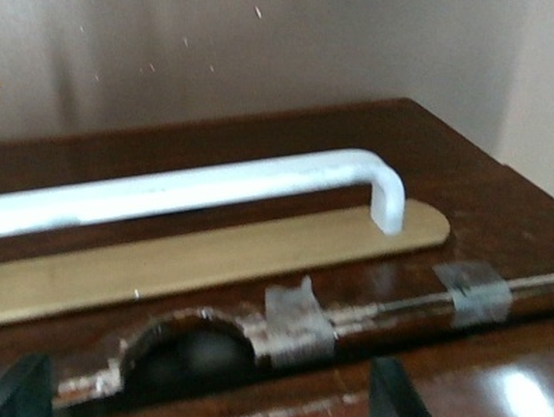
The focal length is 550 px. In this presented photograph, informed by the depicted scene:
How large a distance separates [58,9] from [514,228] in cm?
24.2

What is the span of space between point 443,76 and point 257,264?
0.767 feet

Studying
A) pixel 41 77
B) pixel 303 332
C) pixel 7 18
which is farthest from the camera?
pixel 41 77

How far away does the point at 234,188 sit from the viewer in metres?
0.176

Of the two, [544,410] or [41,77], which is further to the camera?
[41,77]

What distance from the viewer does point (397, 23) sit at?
0.333 m

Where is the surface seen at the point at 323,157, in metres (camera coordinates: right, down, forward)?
(0.016, -0.018, 0.193)

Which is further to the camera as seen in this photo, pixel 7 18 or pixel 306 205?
pixel 7 18

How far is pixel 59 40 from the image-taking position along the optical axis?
0.280 m

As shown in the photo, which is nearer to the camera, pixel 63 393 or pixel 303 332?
pixel 63 393

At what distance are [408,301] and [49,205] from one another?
11.8 cm

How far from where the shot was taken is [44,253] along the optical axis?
19.6cm

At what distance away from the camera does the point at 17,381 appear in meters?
0.135

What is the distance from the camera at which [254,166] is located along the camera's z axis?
0.183 metres

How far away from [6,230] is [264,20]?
7.89 inches

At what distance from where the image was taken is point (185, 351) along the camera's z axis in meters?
0.168

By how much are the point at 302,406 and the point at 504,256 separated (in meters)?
0.094

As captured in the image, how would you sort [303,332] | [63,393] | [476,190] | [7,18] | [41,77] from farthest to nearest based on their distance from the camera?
[41,77], [7,18], [476,190], [303,332], [63,393]

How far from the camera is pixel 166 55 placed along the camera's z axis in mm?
302

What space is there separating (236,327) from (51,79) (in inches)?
7.73

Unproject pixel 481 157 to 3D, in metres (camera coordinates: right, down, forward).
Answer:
(0.102, -0.026, 0.276)

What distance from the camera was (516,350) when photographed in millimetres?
179

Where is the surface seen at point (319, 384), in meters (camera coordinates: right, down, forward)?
(0.012, 0.051, 0.165)
